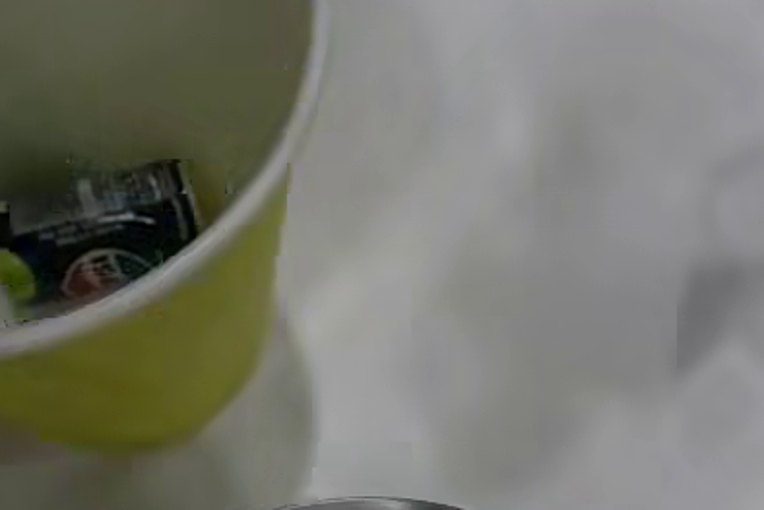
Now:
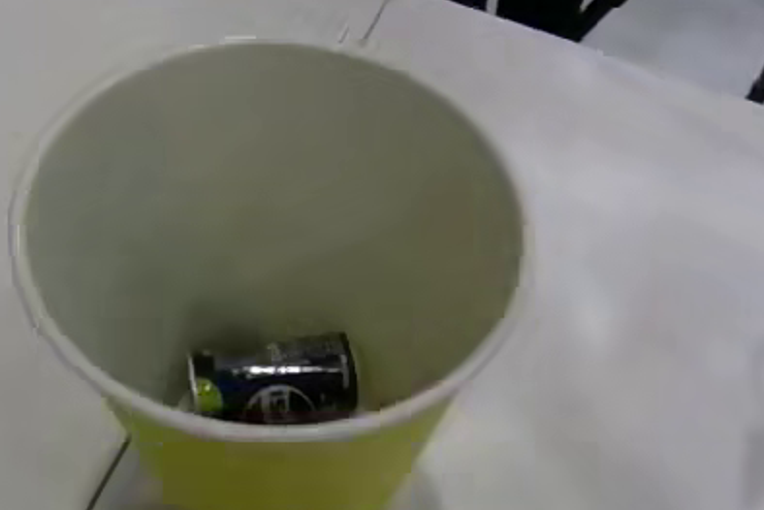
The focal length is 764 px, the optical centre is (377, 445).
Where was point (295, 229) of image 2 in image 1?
[90, 35]
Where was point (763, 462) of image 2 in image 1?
[705, 326]
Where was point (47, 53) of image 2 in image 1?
out of view
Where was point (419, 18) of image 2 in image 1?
out of view
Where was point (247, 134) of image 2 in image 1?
out of view
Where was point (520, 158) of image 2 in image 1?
out of view
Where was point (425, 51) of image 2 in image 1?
out of view
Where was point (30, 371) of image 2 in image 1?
out of view
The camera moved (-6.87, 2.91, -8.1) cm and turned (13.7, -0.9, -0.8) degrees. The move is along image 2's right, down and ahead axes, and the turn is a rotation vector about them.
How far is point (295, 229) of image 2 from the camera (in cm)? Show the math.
Match in image 1: (90, 35)
Lens distortion: small
Corrected for the turn = (90, 35) rotated by (-13.7, 0.9, 0.8) degrees = (133, 245)
Disparity in x = 133 - 295 = -162 px
Pixels from centre = 133 - 377 = -244 px
Depth = (focal length · move right - pixels from centre · move ahead) / disparity = (764 · (-6.87) - (-244) · (-8.1)) / (-162) = (-5248.68 - 1976.4) / (-162) = -7225.08 / (-162) = 44.6 cm
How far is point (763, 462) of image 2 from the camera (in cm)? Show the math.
Match in image 1: (705, 326)
Lens distortion: small
Corrected for the turn = (705, 326) rotated by (-13.7, 0.9, 0.8) degrees = (717, 514)
Disparity in y = 514 - 462 = 52 px
Pixels from centre = 514 - 445 = 69 px
Depth = (focal length · move down - pixels from centre · move ahead) / disparity = (764 · 2.91 - 69 · (-8.1)) / 52 = (2223.24 - (-558.9)) / 52 = 2782.14 / 52 = 53.5 cm
